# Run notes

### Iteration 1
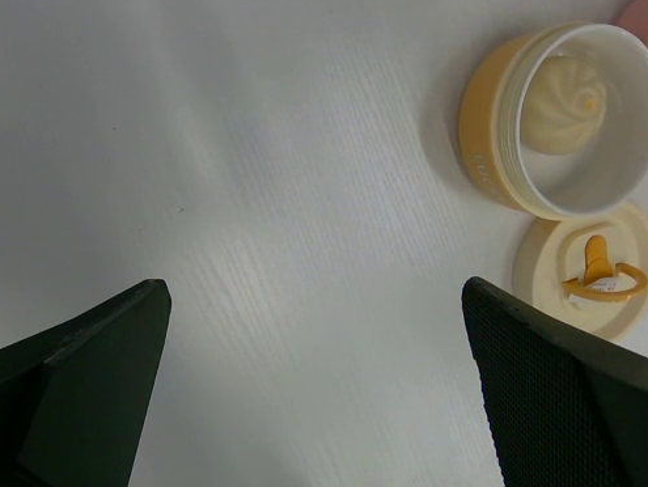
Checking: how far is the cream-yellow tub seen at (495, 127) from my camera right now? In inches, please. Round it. 11
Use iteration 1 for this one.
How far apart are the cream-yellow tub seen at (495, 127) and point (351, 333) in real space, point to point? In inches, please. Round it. 6

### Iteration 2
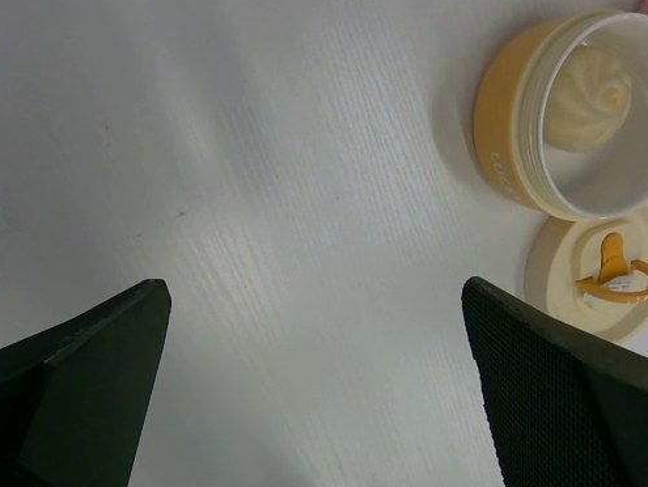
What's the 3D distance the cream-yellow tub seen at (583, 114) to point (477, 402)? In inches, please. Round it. 8
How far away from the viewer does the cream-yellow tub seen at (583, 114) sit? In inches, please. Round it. 11
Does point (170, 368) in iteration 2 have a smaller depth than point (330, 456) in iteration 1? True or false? true
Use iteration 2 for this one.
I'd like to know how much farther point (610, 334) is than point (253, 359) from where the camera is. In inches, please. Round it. 3

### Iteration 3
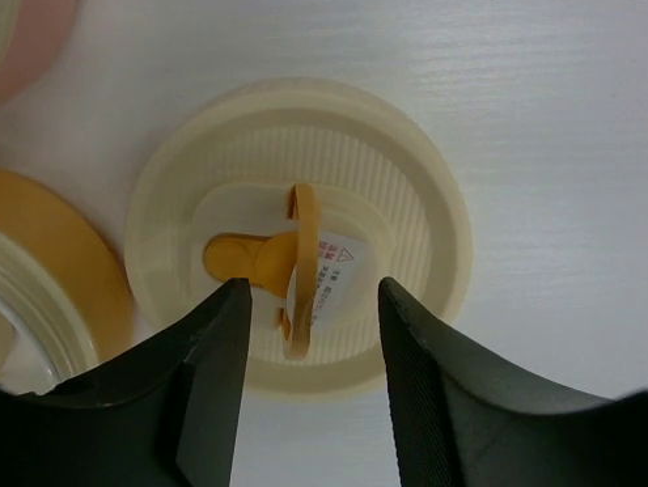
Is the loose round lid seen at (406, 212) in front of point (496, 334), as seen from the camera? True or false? true
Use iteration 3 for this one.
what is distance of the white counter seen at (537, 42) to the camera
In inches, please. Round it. 6
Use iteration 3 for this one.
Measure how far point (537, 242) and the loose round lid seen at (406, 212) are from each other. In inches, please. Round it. 2

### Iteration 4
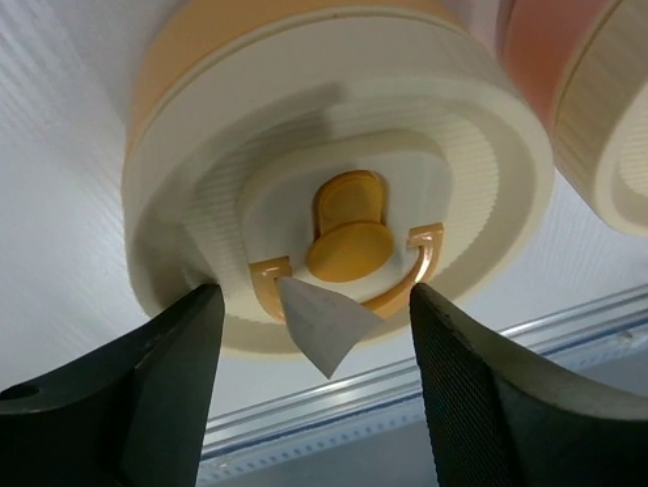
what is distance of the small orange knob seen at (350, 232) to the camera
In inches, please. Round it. 5
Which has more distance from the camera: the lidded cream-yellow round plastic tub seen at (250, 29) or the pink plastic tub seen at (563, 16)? pink plastic tub
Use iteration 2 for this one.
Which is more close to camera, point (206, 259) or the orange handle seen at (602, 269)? point (206, 259)
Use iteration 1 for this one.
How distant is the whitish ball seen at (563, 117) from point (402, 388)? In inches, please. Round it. 8
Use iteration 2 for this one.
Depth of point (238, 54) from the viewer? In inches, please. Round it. 10
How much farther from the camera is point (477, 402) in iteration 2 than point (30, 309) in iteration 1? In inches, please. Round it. 4
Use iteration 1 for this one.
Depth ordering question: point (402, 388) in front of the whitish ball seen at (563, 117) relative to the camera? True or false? false
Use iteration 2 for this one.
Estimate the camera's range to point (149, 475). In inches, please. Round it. 11
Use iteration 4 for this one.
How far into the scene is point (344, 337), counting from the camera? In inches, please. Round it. 5
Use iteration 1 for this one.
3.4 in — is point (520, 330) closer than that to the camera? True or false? false
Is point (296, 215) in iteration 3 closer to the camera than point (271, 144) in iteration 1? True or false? true
